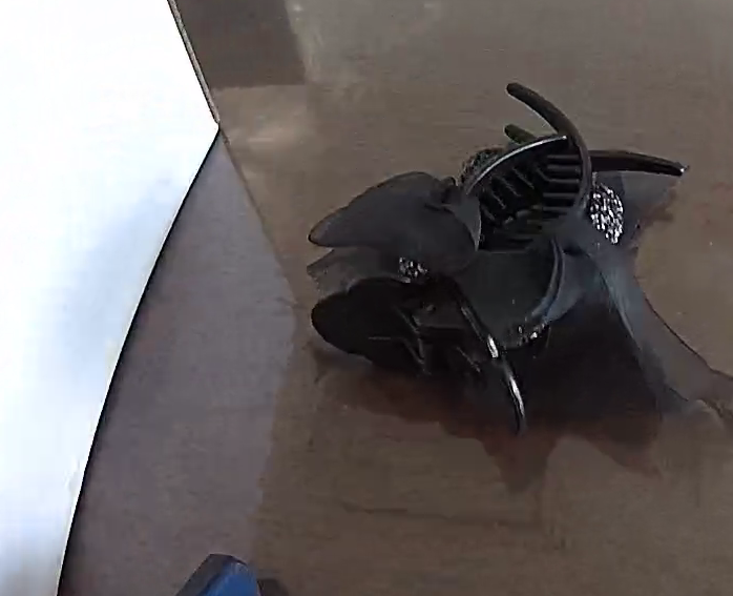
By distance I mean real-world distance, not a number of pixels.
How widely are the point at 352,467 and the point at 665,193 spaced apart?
0.104 m

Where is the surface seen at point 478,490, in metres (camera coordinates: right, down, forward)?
(0.021, 0.037, 0.120)

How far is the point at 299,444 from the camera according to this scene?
13.5cm

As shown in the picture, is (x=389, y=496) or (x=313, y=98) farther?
(x=313, y=98)

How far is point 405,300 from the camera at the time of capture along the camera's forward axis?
125mm

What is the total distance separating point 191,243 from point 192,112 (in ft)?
0.139

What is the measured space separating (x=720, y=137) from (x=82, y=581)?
7.98 inches

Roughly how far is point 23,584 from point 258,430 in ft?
0.211

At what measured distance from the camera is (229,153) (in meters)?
0.198

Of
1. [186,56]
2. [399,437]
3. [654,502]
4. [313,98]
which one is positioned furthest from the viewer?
[313,98]

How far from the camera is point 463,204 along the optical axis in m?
0.116

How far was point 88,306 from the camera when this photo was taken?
14.6cm

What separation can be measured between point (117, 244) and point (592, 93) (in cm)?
14.2

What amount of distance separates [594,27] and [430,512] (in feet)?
0.574

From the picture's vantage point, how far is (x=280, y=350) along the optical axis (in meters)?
0.150

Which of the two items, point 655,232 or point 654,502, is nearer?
point 654,502

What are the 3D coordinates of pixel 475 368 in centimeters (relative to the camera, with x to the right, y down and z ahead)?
(2.2, 1.4, 12.9)

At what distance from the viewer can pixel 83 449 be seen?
141 mm

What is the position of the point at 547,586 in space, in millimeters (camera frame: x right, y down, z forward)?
(32, 52, 106)

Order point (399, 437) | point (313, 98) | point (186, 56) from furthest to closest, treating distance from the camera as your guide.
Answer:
1. point (313, 98)
2. point (186, 56)
3. point (399, 437)

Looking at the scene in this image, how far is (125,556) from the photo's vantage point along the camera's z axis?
0.129 m

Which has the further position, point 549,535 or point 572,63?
point 572,63

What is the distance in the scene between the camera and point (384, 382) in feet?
0.456
